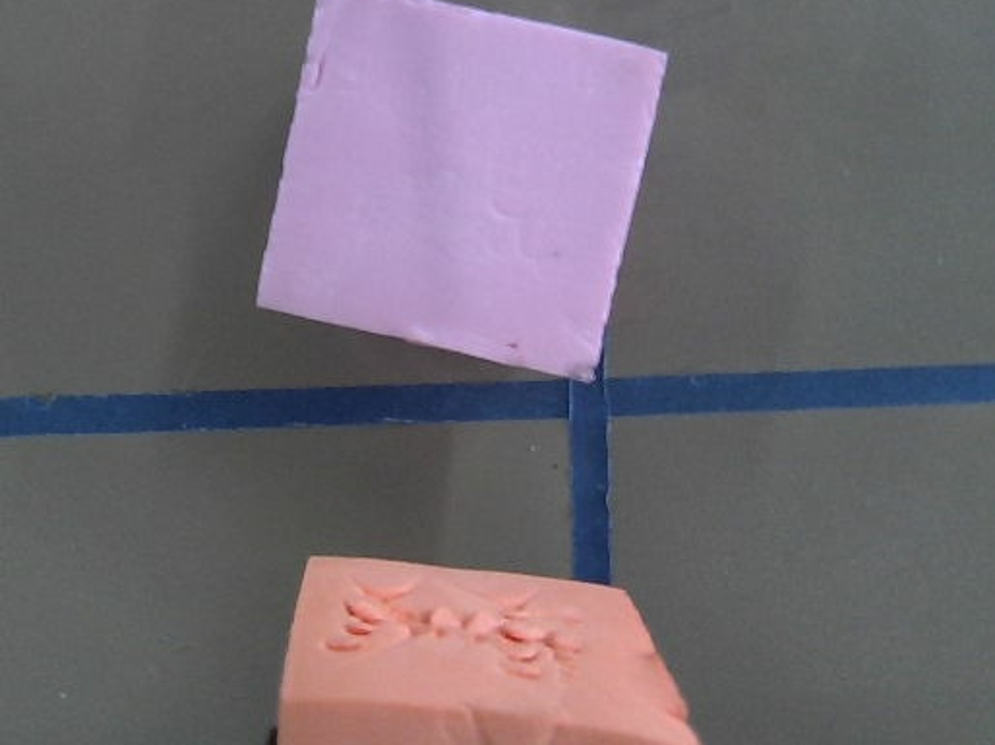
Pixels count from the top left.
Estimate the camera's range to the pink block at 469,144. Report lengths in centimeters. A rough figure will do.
16
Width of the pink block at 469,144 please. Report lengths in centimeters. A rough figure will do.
6
